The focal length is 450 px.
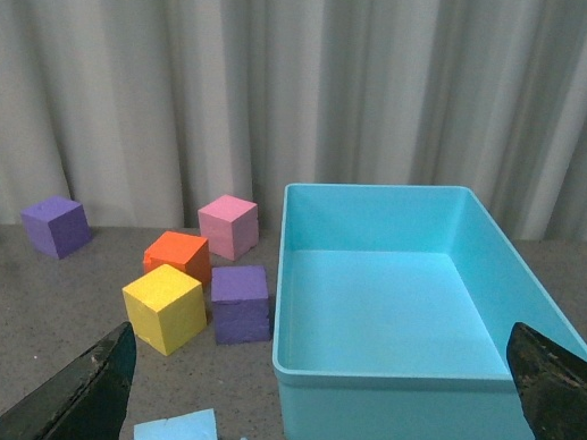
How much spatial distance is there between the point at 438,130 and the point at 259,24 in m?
0.30

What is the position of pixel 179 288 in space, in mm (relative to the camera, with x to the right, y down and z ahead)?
(-118, 71, 462)

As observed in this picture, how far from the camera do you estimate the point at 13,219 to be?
0.71m

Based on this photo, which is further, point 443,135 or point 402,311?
point 443,135

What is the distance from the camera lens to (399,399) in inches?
13.07

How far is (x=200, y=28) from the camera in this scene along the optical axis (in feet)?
1.91

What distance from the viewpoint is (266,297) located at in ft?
1.50

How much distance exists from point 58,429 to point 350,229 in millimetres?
575

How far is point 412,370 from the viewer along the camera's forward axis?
1.485 feet

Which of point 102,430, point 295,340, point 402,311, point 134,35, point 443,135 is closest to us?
point 102,430

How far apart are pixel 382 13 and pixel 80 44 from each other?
1.315 ft

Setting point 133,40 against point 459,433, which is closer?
point 459,433

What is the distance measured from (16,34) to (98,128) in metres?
0.15

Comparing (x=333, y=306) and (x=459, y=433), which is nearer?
(x=459, y=433)

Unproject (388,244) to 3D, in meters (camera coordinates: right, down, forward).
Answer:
(0.133, 0.035, 0.641)

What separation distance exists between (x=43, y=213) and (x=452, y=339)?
0.55m

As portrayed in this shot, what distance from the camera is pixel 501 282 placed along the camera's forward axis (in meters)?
0.48

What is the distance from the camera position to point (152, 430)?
1.081 ft

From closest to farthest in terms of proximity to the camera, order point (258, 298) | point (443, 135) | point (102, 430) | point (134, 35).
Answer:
point (102, 430), point (258, 298), point (134, 35), point (443, 135)

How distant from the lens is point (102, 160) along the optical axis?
26.29 inches

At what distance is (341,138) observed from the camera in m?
0.69

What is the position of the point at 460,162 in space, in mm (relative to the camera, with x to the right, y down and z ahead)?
(256, -88, 707)

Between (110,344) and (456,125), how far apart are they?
68.1 cm
